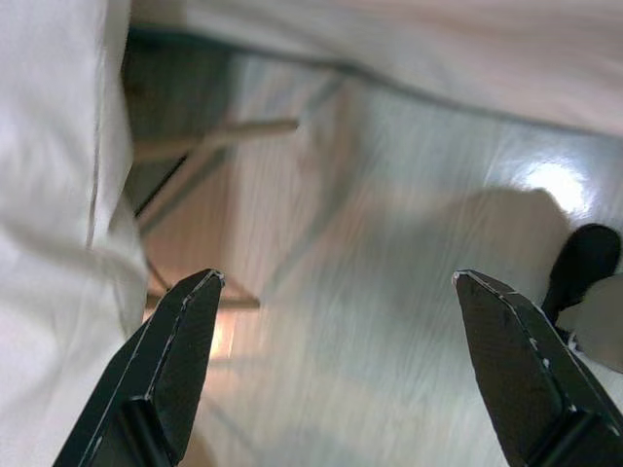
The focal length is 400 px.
1. Say the depth of point x=187, y=226.
Approximately 86.0 cm.
2. What is the depth value of the wooden floor @ x=389, y=293?
Approximately 71.2 cm.
3. Point x=531, y=235 is how far from the camera?
Approximately 61.5 cm.
